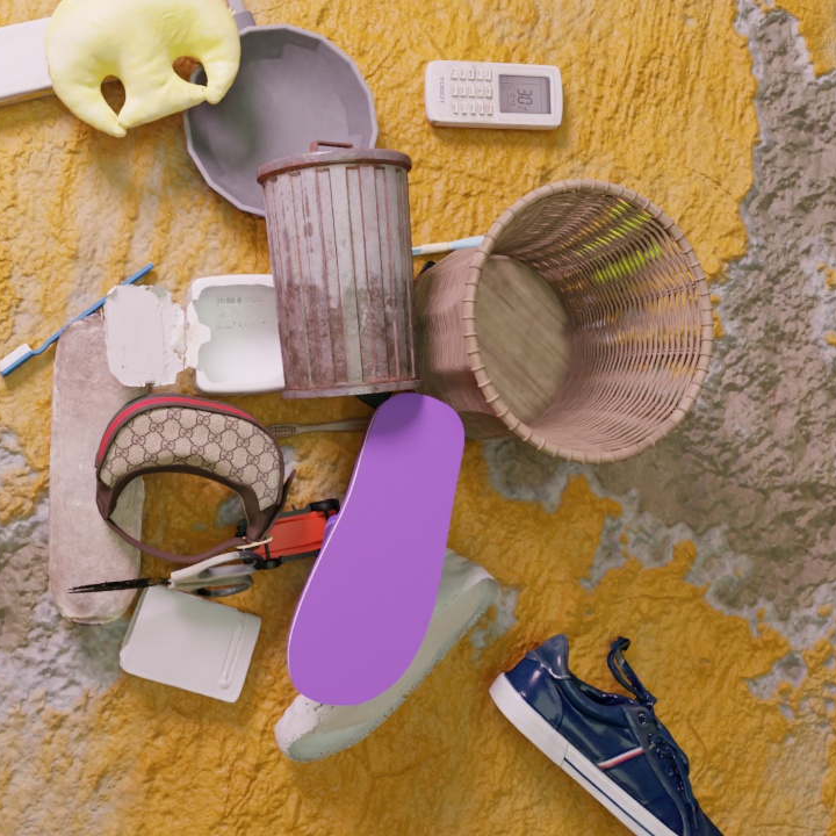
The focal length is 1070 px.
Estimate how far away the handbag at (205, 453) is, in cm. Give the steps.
Edges: (96, 478), (292, 478)
Physical size parallel to the image plane ≈ 16.7 cm
Size in the image = 292 − 96 = 196 px
Distance from the camera = focal length × physical size ÷ size in the image = 1070 × 16.7 ÷ 196 = 91.2 cm
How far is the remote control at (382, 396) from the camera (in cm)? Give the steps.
Edges: (435, 261), (363, 401)
Physical size parallel to the image plane ≈ 15.0 cm
Size in the image = √((435 − 363)² + (401 − 261)²) = 157 px
Distance from the camera = focal length × physical size ÷ size in the image = 1070 × 15.0 ÷ 157 = 102.2 cm
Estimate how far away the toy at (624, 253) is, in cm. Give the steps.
Edges: (580, 246), (653, 222)
Physical size parallel to the image plane ≈ 7.7 cm
Size in the image = √((653 − 580)² + (246 − 222)²) = 77 px
Distance from the camera = focal length × physical size ÷ size in the image = 1070 × 7.7 ÷ 77 = 107.0 cm
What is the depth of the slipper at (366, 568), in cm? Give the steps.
Edges: (446, 403), (326, 704)
Physical size parallel to the image plane ≈ 27.9 cm
Size in the image = √((446 − 326)² + (704 − 403)²) = 324 px
Distance from the camera = focal length × physical size ÷ size in the image = 1070 × 27.9 ÷ 324 = 92.1 cm
